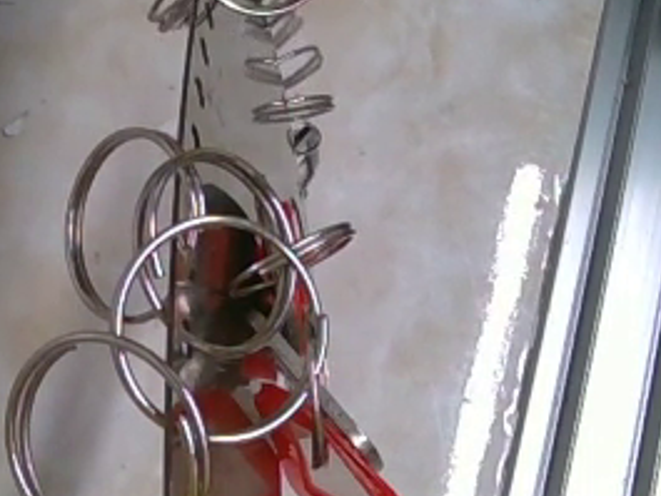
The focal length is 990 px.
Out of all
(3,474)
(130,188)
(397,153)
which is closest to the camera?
(3,474)

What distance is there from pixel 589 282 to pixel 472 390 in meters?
0.059

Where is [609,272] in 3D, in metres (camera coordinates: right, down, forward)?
(0.098, 0.009, 0.367)

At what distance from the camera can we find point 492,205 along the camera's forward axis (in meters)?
0.364

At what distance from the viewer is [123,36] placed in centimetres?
35.1

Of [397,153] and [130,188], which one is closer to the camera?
[130,188]

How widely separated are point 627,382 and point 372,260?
0.097m

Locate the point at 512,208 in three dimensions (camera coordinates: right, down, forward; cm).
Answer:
(6.4, -1.4, 36.5)

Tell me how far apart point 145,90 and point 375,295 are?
10.9cm

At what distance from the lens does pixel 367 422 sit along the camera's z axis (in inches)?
13.17

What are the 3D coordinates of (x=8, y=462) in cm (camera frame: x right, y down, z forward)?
(-10.4, 7.0, 30.6)

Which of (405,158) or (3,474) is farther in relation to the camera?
(405,158)

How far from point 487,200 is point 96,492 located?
17.1 centimetres

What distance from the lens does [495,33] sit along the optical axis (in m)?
0.381

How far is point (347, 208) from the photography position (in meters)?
0.352

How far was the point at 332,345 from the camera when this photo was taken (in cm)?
33.7

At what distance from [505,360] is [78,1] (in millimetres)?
199

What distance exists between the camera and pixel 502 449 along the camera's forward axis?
34.2 centimetres

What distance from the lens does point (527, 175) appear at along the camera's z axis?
369 mm

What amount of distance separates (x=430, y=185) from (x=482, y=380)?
0.071 meters

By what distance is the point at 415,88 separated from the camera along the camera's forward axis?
369 mm

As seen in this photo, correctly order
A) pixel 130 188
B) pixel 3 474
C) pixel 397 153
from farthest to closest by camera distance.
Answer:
pixel 397 153
pixel 130 188
pixel 3 474

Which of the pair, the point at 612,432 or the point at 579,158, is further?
the point at 579,158
